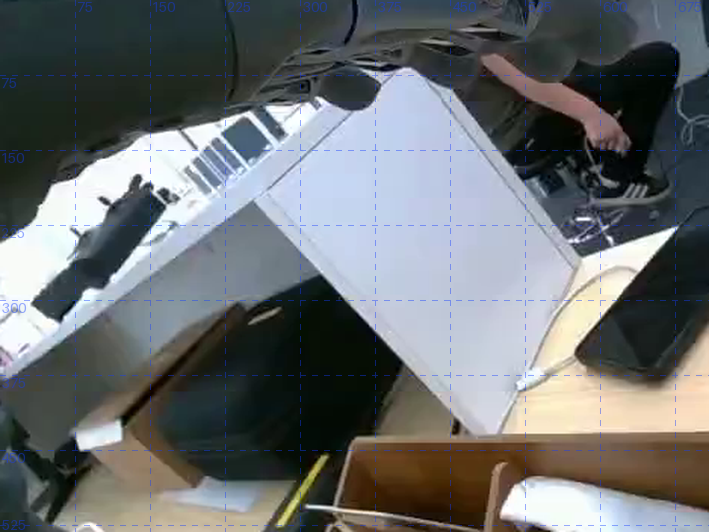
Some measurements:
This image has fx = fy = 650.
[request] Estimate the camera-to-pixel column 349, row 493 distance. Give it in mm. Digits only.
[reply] 263
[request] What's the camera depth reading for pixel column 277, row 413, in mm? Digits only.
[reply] 546
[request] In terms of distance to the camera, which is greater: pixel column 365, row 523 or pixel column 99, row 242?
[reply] pixel column 99, row 242
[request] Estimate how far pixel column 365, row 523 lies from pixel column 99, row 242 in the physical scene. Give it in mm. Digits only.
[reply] 577
